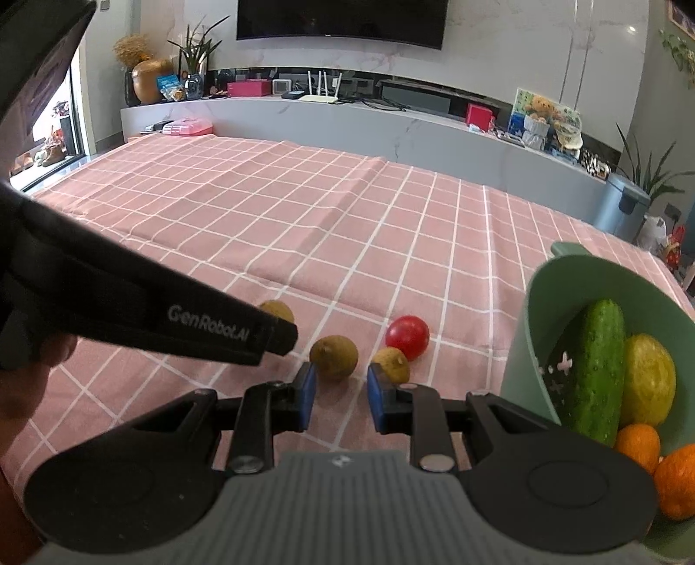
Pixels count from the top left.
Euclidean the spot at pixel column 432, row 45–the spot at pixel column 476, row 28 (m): 0.282
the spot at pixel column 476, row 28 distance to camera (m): 1.159
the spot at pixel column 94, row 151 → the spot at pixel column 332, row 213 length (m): 2.757
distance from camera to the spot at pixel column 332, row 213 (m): 0.333
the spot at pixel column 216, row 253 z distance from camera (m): 0.266
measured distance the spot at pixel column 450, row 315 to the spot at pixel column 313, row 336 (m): 0.102
